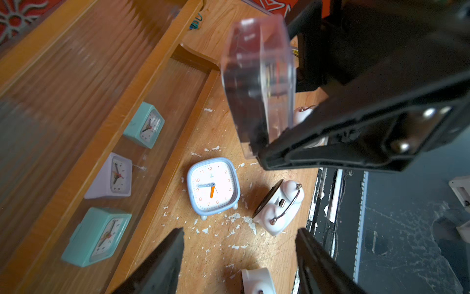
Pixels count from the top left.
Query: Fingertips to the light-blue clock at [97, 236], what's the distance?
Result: 221 millimeters.
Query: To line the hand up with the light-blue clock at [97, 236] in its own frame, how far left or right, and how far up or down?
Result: 179 millimeters left; 106 millimeters down.
